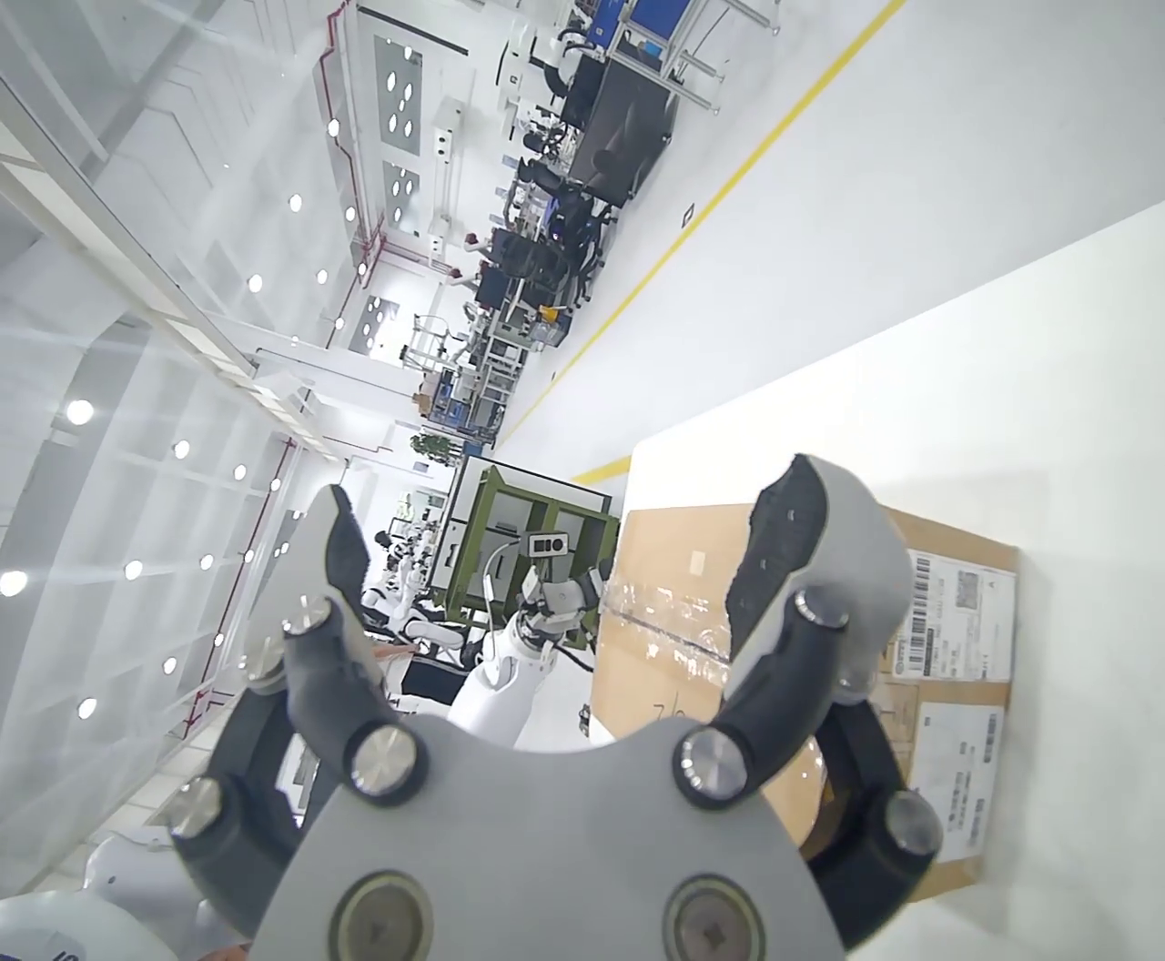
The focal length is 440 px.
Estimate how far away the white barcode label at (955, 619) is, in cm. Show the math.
True size ≈ 7.4 cm
Endpoints: (951, 679), (959, 561)
Size in pixels = √((959 − 951)² + (679 − 561)²) = 118 px
Distance from the camera = focal length × true size ÷ size in pixels = 440 × 7.4 ÷ 118 = 27.6 cm
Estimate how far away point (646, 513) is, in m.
0.509
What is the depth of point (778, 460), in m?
0.548
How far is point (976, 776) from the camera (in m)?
0.254
